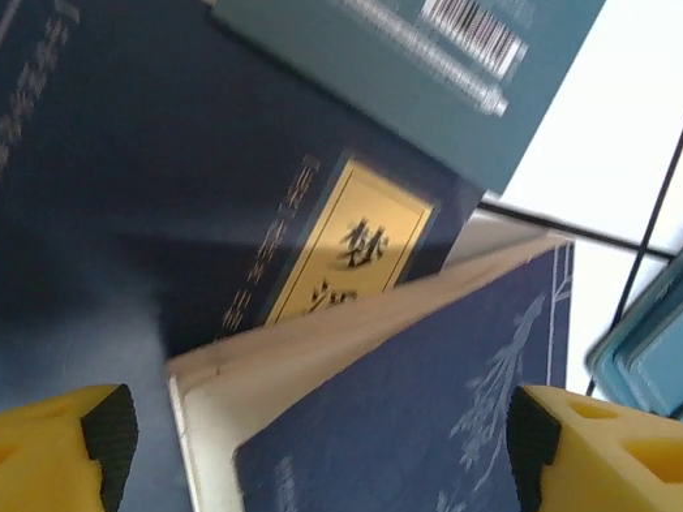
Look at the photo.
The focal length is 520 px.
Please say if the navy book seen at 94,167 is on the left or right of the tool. Left.
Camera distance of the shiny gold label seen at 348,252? About 13.5 cm.
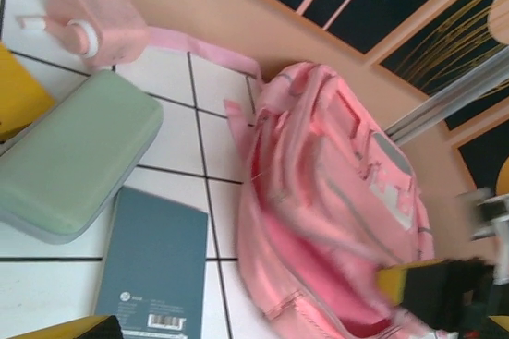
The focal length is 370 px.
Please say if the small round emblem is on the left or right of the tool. Left.
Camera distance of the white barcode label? About 31.0 cm.
